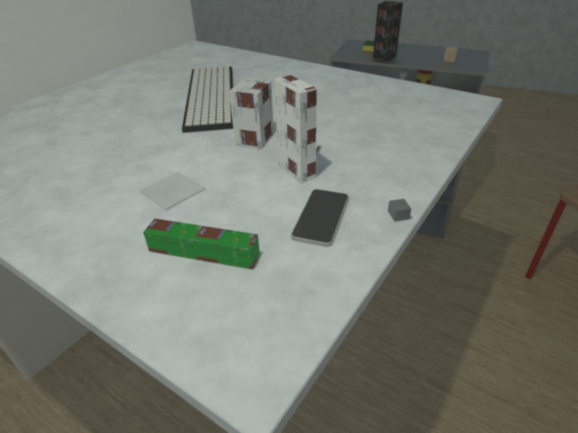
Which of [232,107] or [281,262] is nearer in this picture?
[281,262]

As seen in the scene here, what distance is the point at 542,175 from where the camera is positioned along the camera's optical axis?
252.4cm

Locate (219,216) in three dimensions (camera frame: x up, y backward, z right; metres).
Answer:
(-0.001, -0.769, -0.127)

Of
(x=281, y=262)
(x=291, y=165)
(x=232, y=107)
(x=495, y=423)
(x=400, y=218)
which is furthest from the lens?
(x=495, y=423)

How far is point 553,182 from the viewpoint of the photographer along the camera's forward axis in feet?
8.093

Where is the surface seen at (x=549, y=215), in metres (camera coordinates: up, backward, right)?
(0.006, -2.226, 1.377)

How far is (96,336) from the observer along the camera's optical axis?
5.580ft

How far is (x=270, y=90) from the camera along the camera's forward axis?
94.4 centimetres

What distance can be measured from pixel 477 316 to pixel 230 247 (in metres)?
1.433

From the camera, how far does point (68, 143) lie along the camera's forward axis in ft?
3.323

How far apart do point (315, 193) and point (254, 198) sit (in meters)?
0.117

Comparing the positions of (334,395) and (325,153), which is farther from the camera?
(334,395)

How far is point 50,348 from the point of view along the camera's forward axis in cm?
159.1

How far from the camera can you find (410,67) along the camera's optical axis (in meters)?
1.685

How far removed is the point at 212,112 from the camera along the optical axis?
3.573ft

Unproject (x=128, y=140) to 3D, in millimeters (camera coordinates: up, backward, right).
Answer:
(184, -1016, -388)

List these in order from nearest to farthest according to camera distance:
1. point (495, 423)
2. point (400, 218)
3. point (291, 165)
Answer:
point (400, 218) → point (291, 165) → point (495, 423)

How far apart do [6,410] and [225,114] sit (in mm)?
1308

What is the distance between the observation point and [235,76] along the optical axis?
1.342 m

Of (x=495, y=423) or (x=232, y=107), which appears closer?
(x=232, y=107)

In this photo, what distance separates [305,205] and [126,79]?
2.934 feet

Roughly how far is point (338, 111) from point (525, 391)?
3.879ft

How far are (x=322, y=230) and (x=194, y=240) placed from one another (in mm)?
214
